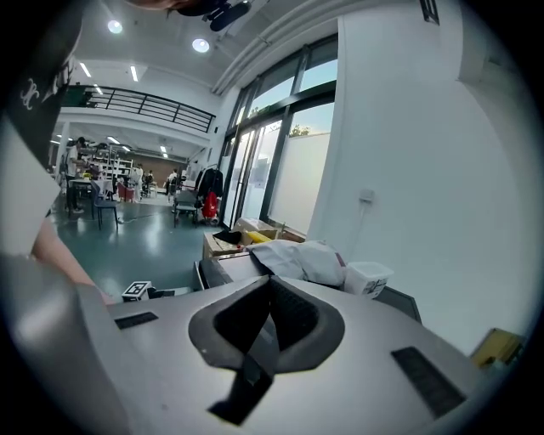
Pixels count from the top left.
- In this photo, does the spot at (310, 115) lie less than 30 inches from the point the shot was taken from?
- no
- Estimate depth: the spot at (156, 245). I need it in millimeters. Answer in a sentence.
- The distance between the lens and the spot at (156, 245) is 1546 millimeters.
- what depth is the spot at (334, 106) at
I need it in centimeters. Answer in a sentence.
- Relative to the camera, the spot at (334, 106) sits at a depth of 90.3 centimeters.
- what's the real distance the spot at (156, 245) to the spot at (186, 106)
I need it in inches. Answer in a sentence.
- In the real scene, the spot at (156, 245) and the spot at (186, 106) are separated by 184.9 inches, point to point.
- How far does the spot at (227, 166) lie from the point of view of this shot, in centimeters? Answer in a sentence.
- In camera coordinates, the spot at (227, 166) has a depth of 323.6 centimeters.
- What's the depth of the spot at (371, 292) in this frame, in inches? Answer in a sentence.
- The camera is separated from the spot at (371, 292) by 10.7 inches.
